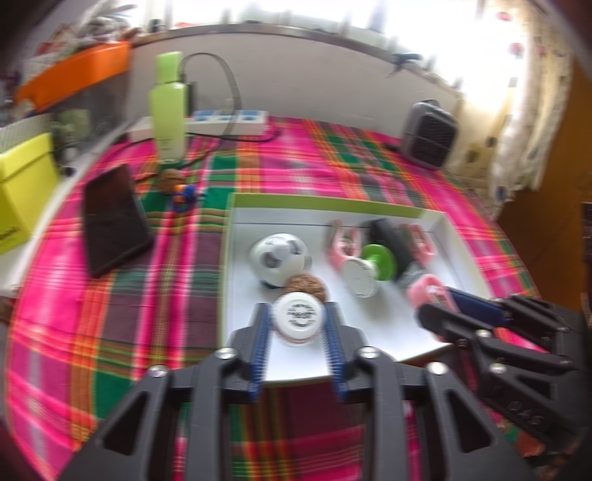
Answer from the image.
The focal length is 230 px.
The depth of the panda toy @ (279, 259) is 17cm.
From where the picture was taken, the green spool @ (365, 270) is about 16cm away.
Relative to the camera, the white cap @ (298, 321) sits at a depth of 11cm.
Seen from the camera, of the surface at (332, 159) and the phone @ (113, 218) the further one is the surface at (332, 159).
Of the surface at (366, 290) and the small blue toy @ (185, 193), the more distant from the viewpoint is the small blue toy @ (185, 193).
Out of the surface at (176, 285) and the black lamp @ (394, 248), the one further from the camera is the black lamp @ (394, 248).
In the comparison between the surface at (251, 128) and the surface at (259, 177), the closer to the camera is the surface at (259, 177).
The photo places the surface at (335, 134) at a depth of 41cm.
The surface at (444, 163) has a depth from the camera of 38cm.
